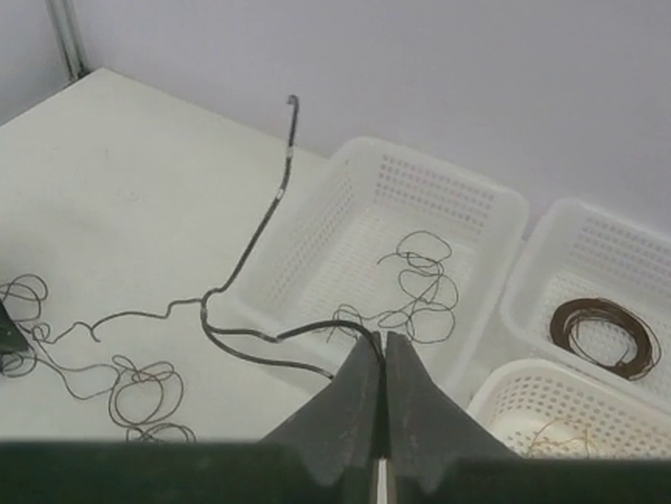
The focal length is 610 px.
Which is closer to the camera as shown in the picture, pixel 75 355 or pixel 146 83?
pixel 75 355

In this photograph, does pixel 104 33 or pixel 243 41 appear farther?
pixel 104 33

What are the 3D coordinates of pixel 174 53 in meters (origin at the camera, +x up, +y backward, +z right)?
(0.313, -0.991, -0.253)

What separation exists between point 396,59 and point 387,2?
0.240 ft

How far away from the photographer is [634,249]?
0.78 m

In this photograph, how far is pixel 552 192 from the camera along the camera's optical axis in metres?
0.81

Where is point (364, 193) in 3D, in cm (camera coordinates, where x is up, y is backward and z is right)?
(8.3, -86.8, 4.2)

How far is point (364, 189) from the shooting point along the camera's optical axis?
86.4 centimetres

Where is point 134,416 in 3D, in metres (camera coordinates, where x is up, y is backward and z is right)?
(-0.174, -0.651, -0.212)

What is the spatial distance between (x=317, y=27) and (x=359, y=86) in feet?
0.31

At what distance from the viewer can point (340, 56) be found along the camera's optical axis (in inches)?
33.09

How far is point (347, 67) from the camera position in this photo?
0.85 metres

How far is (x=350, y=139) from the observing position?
834mm

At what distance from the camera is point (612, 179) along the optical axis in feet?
2.47

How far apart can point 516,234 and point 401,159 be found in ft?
0.65

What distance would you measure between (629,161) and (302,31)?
46.6cm

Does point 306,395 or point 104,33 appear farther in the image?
point 104,33

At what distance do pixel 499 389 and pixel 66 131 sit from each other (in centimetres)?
75.7

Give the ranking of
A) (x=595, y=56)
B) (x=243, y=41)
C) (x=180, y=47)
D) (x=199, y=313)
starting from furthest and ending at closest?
(x=180, y=47), (x=243, y=41), (x=199, y=313), (x=595, y=56)

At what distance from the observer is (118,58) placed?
3.488 ft

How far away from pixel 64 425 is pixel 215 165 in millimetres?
441

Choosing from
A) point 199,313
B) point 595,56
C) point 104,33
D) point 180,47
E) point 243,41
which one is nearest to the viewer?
point 595,56

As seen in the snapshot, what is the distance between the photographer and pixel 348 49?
2.712 feet
